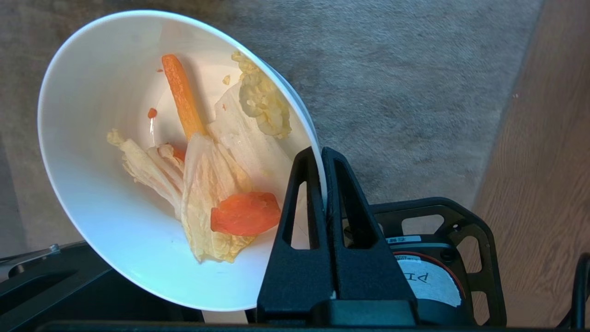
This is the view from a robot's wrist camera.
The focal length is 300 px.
How far does the camera sit from the spot at (432, 170)? (in centimetres)
Answer: About 76.0 cm
For this image, is the camera closer to the spot at (501, 22) or not, when compared with the spot at (448, 249)? (Y/N)
Answer: N
How far is the spot at (34, 185) beyond the spot at (235, 23) as seen from the camera? (in centimetres)
Answer: About 29.3 cm
